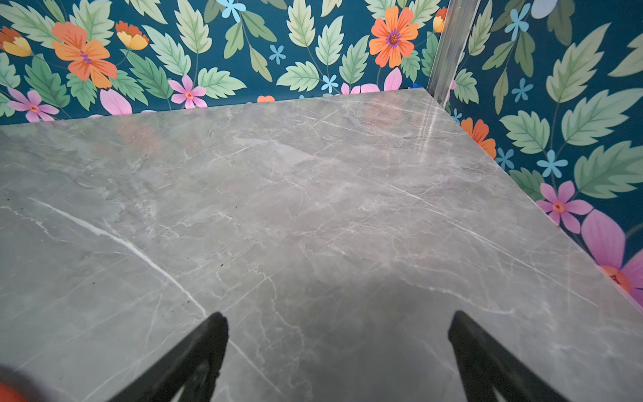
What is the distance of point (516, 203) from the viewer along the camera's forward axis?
0.788 ft

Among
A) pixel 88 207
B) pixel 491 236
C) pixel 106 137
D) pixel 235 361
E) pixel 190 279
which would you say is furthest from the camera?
pixel 106 137

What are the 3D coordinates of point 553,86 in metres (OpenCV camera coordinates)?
(0.261, -0.122, 0.272)

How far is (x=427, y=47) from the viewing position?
41.8 centimetres

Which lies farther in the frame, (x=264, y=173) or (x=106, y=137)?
(x=106, y=137)

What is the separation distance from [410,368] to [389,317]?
0.100 ft

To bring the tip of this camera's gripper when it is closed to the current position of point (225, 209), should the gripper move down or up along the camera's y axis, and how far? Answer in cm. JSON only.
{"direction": "up", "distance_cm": 3.5}

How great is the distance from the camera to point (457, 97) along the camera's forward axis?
0.43 metres

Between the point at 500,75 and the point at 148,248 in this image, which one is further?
the point at 500,75

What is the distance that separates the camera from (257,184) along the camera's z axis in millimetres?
261

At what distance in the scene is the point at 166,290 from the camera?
0.596 ft

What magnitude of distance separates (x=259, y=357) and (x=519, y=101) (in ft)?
1.36

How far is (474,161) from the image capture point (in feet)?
0.94

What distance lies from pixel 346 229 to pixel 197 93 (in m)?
0.38

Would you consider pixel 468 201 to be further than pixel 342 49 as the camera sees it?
No

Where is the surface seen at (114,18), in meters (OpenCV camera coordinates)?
(-0.322, -0.236, 0.324)

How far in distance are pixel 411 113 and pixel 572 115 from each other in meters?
0.19

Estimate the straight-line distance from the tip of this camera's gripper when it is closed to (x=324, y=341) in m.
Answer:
0.08

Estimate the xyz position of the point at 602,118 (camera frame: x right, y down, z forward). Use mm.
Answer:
(273, -73, 231)

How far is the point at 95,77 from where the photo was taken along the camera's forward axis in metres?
0.36

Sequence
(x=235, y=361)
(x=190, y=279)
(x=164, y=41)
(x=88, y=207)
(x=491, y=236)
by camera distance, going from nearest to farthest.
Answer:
(x=235, y=361), (x=190, y=279), (x=491, y=236), (x=88, y=207), (x=164, y=41)

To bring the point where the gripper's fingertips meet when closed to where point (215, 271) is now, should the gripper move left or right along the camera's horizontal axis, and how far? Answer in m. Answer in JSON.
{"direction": "left", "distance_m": 0.102}

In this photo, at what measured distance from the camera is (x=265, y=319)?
0.17 m

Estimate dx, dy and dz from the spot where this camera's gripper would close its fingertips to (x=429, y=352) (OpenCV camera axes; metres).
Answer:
(0.034, 0.003, -0.014)

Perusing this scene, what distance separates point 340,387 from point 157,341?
0.13m

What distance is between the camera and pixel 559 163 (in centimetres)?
27.6

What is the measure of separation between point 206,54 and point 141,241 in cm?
30.1
